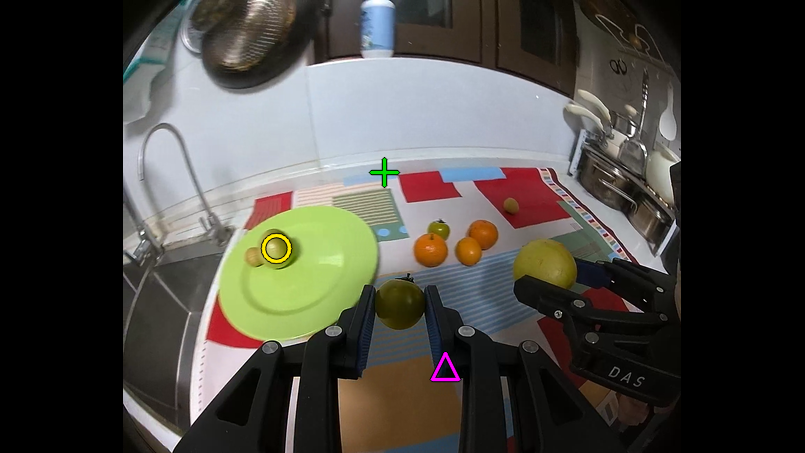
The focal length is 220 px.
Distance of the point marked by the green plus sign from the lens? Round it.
0.41 m
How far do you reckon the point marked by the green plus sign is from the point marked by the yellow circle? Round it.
0.26 m
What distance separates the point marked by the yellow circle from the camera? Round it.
0.22 m
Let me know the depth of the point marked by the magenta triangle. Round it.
0.07 m
